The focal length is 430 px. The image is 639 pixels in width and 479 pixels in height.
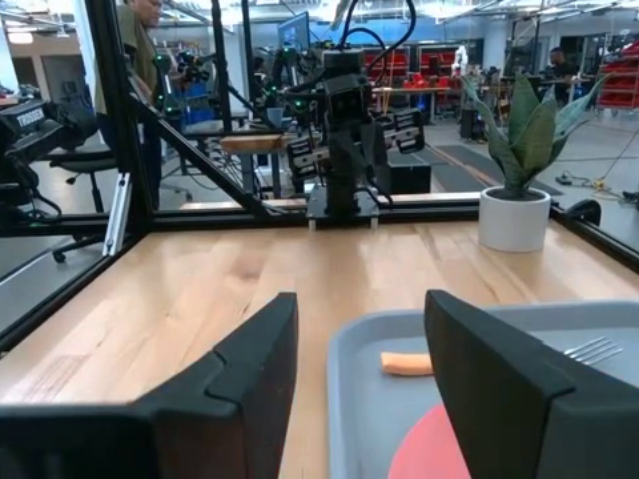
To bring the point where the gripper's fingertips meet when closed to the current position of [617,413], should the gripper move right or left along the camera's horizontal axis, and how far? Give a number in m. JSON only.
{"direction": "right", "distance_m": 0.022}

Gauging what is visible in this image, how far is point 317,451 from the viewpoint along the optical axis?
1.039ft

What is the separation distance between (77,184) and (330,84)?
3224 mm

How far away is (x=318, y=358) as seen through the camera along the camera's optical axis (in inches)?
16.20

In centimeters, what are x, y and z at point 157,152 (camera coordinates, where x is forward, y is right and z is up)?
(77.2, -28.8, 15.5)

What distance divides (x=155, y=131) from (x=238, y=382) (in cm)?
72.5

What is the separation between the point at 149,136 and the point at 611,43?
17.493 ft

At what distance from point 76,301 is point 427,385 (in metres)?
0.439

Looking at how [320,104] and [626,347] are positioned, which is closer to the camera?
[626,347]

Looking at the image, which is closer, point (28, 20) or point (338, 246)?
point (338, 246)

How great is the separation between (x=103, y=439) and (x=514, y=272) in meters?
0.588

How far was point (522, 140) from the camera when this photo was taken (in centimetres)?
56.3

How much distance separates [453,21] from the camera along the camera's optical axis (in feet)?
15.629

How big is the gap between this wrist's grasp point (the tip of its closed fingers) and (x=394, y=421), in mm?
258

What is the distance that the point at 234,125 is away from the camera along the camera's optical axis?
2.430m

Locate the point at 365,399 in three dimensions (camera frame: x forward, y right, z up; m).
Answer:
(0.349, 0.037, -0.130)

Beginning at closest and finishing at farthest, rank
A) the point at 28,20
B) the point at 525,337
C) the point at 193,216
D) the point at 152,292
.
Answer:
the point at 525,337 → the point at 152,292 → the point at 193,216 → the point at 28,20

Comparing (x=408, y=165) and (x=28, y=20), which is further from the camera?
(x=28, y=20)

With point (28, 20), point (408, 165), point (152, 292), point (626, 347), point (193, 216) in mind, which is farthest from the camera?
point (28, 20)

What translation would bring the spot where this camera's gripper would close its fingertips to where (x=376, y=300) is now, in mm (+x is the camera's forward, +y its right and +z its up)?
(398, 54, -52)

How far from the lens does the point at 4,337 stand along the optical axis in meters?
0.458

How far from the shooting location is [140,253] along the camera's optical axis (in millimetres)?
697

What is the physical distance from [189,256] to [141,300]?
0.469 feet

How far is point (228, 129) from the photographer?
86.29 inches

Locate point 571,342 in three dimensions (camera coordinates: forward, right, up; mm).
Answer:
(420, 249, -102)

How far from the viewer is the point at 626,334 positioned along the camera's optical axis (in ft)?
1.402

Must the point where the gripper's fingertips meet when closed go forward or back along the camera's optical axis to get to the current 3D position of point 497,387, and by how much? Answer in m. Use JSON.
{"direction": "back", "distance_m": 0.037}
